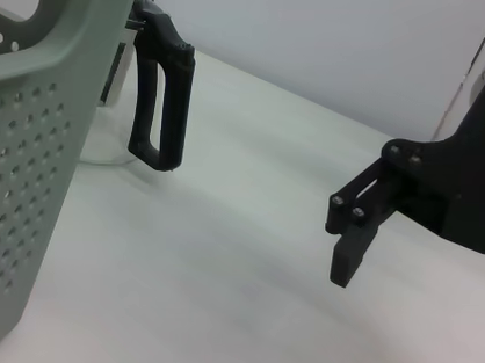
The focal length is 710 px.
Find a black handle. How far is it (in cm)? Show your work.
Position in the image: (159, 45)
Edge pixels: (160, 171), (164, 13)
Apparent span = √((164 - 160)² + (171 - 13)²) = 158 px
Physical span ≈ 11.1 cm
Distance from the camera = focal length · physical span / apparent span = 710 · 11.1 / 158 = 49.9 cm
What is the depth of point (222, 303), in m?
0.41
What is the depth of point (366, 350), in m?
0.42
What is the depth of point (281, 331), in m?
0.41
